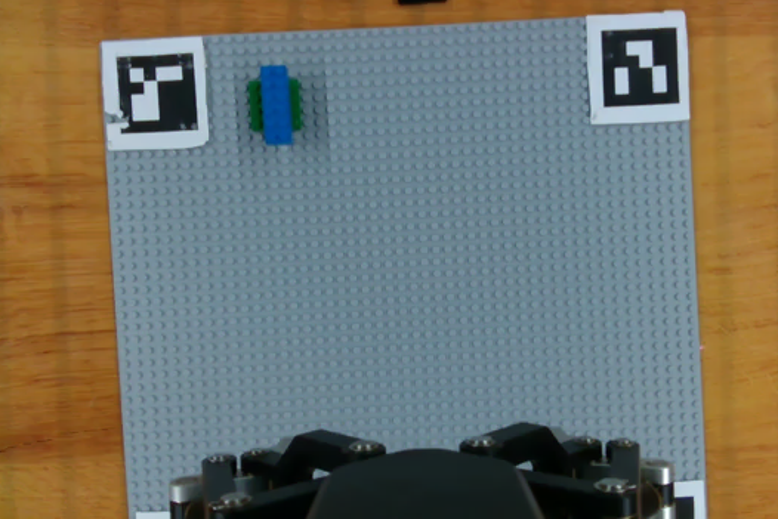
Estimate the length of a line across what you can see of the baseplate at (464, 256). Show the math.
Real span ≈ 38.3 cm
Opposite edges: (113, 277), (692, 243)
Span in pixels = √((692 - 113)² + (277 - 243)²) = 580 px
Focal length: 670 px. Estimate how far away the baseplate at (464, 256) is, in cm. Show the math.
Distance from the camera = focal length × real span / span in pixels = 670 × 38.3 / 580 = 44.2 cm
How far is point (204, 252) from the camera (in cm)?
44.0
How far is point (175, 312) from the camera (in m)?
0.442
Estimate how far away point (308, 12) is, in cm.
44.0
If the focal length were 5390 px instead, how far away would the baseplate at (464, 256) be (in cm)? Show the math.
Distance from the camera = focal length × real span / span in pixels = 5390 × 38.3 / 580 = 355.9 cm
